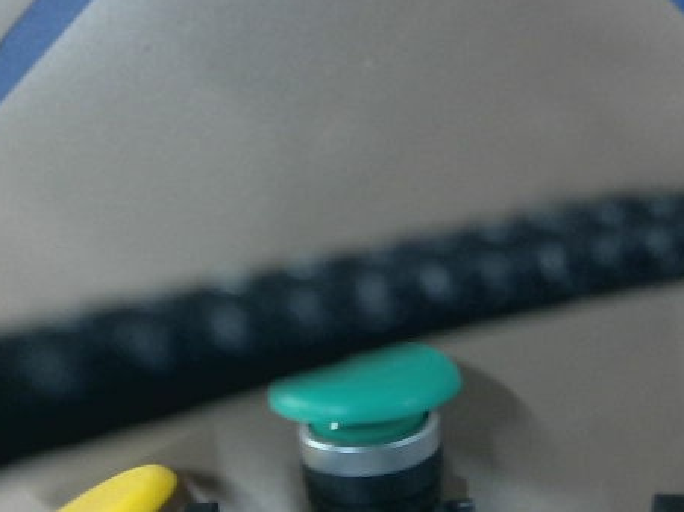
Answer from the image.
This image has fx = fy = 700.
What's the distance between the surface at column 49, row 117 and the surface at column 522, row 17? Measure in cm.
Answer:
11.1 cm
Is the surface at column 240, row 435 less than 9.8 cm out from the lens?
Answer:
No
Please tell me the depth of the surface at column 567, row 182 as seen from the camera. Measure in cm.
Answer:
15.8 cm
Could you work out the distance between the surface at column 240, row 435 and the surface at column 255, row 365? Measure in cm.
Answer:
1.8 cm
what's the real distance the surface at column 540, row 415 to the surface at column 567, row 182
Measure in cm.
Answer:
5.5 cm
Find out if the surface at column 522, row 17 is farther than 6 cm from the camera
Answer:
Yes
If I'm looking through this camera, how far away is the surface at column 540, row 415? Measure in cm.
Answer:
16.2 cm
